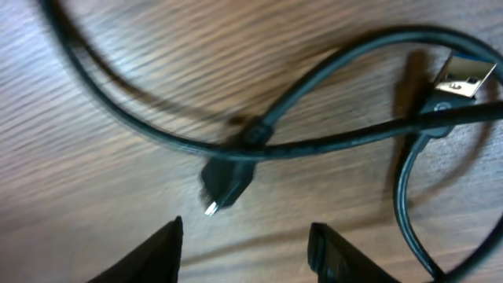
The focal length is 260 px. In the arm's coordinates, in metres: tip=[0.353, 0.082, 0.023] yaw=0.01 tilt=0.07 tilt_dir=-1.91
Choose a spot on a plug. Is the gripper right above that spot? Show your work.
Plug: at (228, 175)
Where the gripper would land: (250, 186)
Offset right in the image ≈ -0.010 m
Offset up in the image ≈ 0.007 m
Image right, in the arm's axes = (cos(yaw), sin(yaw)) = (cos(0.01), sin(0.01)) = (1.000, 0.010)
Image up, in the arm's axes = (-sin(yaw), cos(yaw)) = (-0.010, 1.000)
Move = offset right × image right + offset up × image up = -0.010 × (1.000, 0.010) + 0.007 × (-0.010, 1.000) = (-0.010, 0.007) m
Target = tip + move = (0.353, 0.082) + (-0.010, 0.007) = (0.343, 0.089) m
Length of the move = √((-0.010)² + 0.007²) = 0.012 m
Lined up (within 0.02 m)? 0.012 < 0.02, so yes
